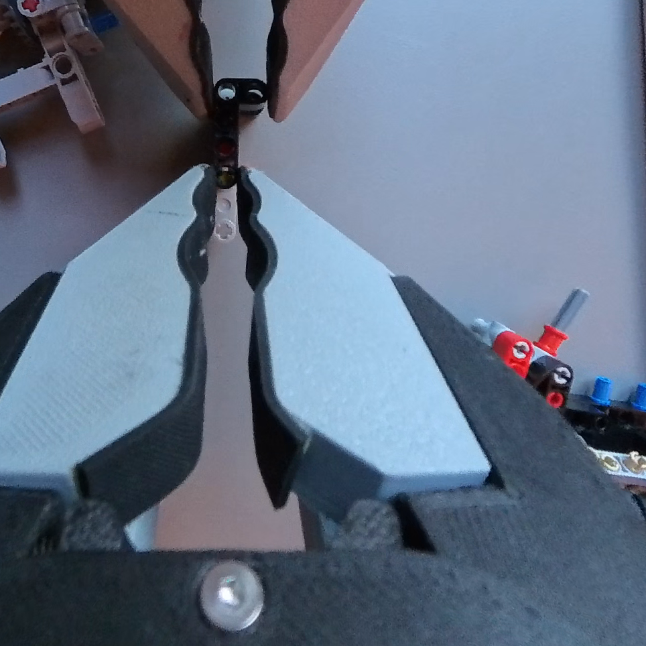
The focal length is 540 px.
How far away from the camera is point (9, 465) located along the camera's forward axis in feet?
0.21

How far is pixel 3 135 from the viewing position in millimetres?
152

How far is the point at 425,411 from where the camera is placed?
7.9 cm

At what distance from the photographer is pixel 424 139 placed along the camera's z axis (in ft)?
0.60

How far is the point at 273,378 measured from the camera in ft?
0.26

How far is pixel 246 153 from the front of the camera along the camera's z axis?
0.558 feet

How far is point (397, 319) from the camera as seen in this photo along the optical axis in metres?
0.09
